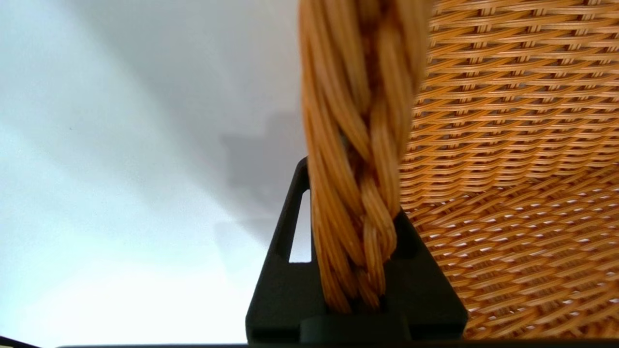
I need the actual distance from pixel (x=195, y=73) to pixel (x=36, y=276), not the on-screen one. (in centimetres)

Around 13.8cm.

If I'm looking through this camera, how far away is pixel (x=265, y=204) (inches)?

Around 6.7in.

